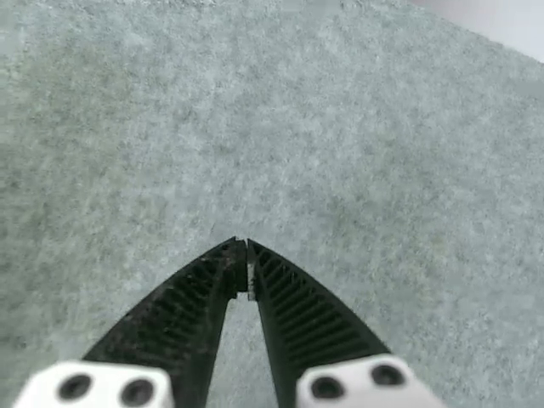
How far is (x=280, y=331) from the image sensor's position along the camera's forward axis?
0.313ft

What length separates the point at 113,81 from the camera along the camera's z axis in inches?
9.31

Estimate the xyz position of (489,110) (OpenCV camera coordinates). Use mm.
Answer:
(172, -68, 301)

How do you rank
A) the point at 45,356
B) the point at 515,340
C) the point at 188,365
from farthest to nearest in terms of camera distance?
the point at 515,340, the point at 45,356, the point at 188,365

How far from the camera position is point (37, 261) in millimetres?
213

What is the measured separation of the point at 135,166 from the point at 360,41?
18.3cm

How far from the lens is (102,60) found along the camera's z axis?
0.777ft

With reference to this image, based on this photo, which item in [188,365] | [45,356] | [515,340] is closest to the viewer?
[188,365]

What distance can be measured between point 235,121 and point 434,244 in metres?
0.162

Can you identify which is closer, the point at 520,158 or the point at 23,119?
the point at 23,119

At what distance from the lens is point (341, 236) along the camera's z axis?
0.843 feet

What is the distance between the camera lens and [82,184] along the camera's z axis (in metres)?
0.224

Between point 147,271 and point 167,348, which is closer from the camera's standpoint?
point 167,348

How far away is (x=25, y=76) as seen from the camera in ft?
0.740

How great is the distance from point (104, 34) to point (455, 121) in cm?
25.1

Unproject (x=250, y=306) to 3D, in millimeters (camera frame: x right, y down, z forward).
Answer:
(-10, 66, 237)

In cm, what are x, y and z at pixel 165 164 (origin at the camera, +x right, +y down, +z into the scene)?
(-6.2, -2.0, 23.7)

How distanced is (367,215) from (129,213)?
0.505ft

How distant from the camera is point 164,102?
0.795 feet

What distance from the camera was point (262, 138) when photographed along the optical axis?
10.00 inches

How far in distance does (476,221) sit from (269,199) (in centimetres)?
15.7

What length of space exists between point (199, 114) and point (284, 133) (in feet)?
0.187

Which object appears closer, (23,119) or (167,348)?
(167,348)
